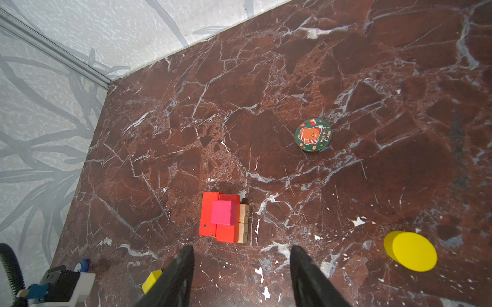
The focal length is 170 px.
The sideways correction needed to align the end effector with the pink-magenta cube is 2 centimeters to the left.
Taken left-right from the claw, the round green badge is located 11 centimeters to the right.
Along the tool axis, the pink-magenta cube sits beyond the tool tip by 12 centimeters.
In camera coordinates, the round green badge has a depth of 25 centimeters.
